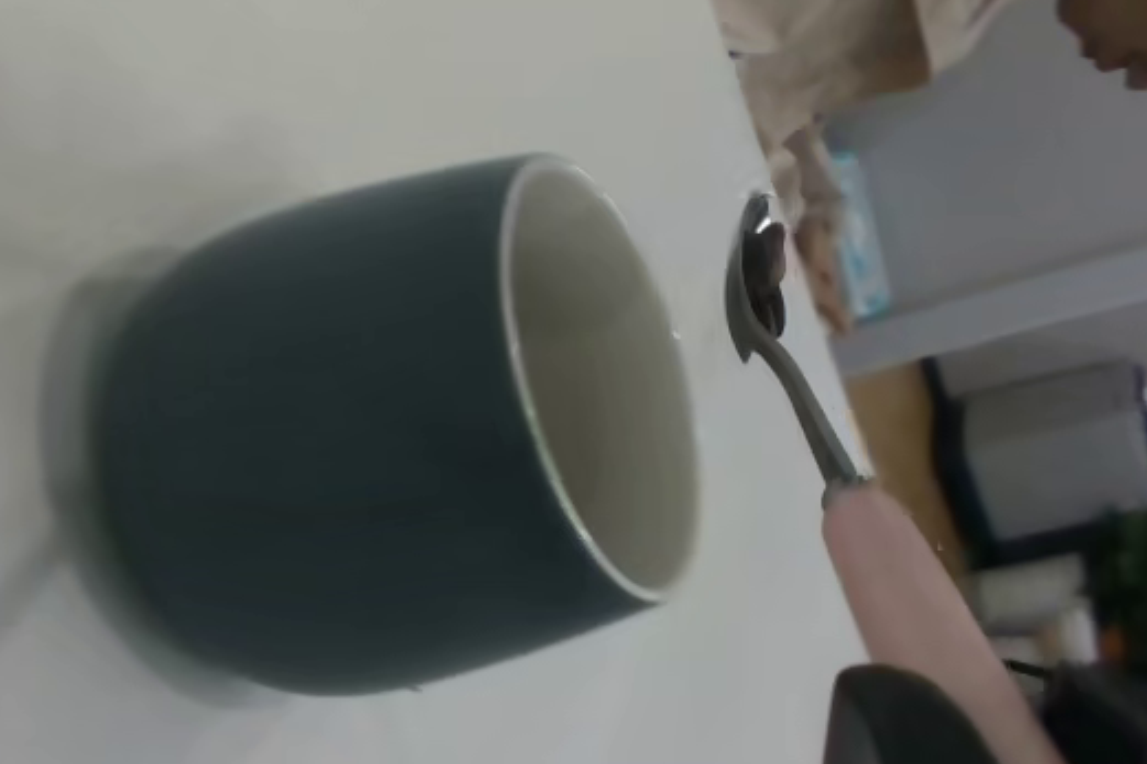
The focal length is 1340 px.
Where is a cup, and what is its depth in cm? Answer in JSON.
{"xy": [388, 423], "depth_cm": 20.3}
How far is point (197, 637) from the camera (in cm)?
24.3
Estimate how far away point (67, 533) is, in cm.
24.0
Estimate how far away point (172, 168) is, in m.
0.291
